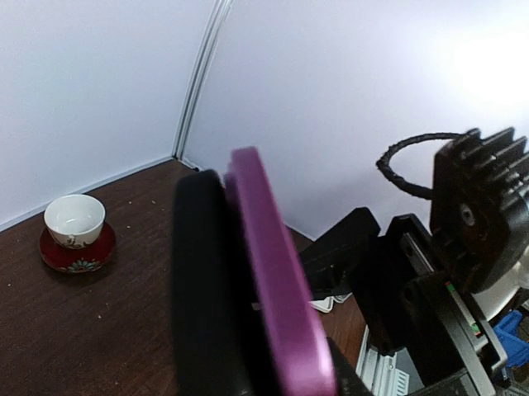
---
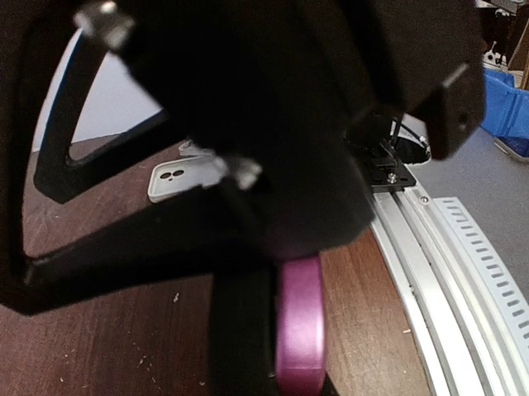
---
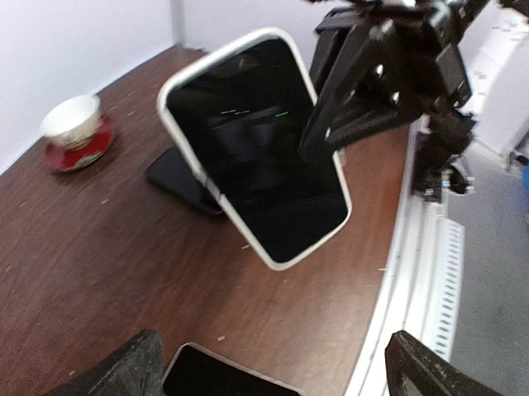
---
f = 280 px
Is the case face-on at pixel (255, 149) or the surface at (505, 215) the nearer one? the case face-on at pixel (255, 149)
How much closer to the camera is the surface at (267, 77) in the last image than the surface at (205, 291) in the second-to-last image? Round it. 0.09 m
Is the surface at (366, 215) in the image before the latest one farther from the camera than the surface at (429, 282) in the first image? no
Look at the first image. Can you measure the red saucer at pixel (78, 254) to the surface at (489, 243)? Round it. ~0.55 m
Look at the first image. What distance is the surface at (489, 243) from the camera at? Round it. ~0.06 m
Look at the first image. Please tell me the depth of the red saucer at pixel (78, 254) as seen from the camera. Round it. ~0.42 m
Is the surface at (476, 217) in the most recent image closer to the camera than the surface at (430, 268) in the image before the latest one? no
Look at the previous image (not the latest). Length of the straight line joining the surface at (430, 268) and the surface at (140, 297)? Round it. ~0.26 m
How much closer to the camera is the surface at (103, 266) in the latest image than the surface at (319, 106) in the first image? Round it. 0.35 m
